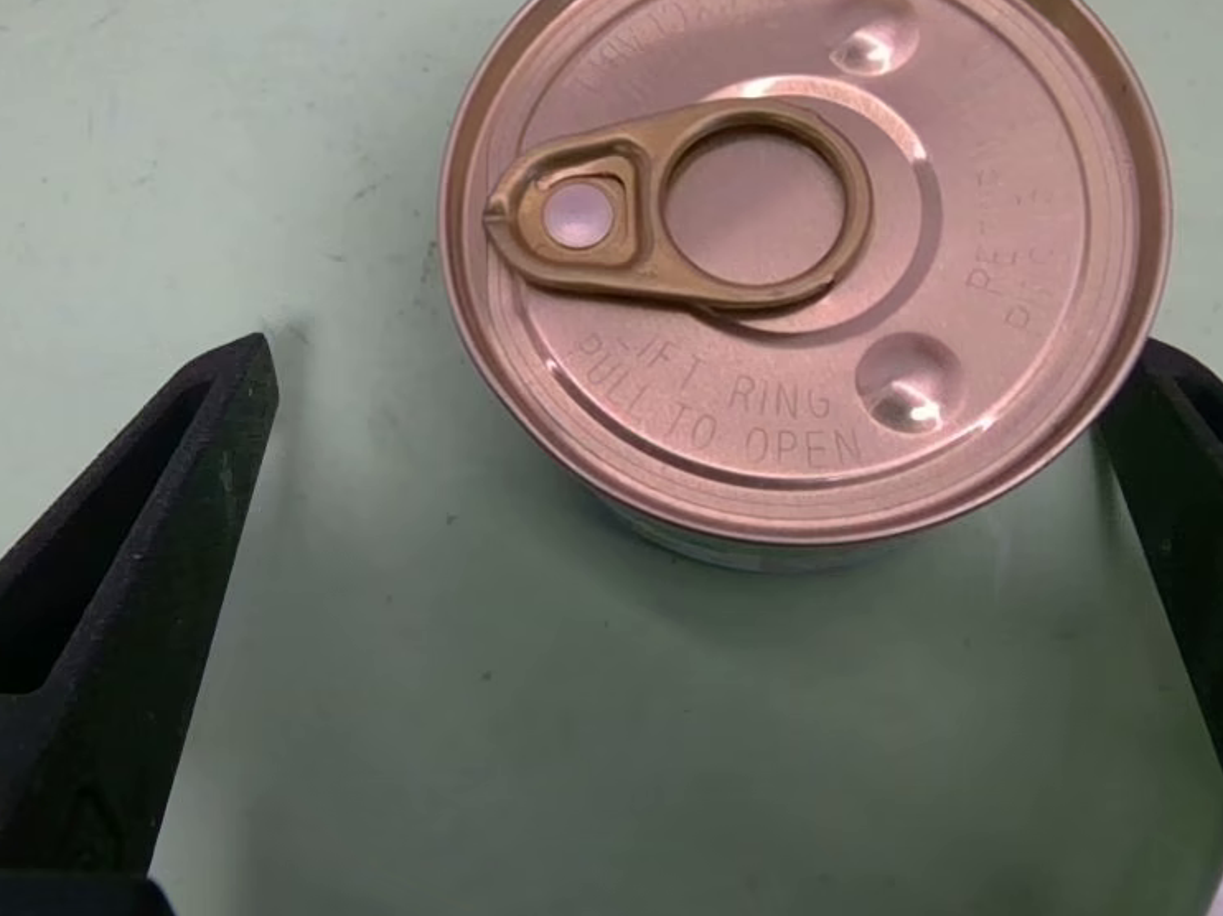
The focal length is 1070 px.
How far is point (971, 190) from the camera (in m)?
0.098
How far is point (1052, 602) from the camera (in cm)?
12.2
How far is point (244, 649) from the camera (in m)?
0.131
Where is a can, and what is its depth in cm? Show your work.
Pixel: (810, 190)
Opposite edges: (473, 359), (1135, 76)
Span in the image = √((1135 − 473)² + (359 − 76)²) = 720 px
Actual span ≈ 6.6 cm
Distance = focal length × actual span / span in the image = 1070 × 6.6 / 720 = 9.8 cm
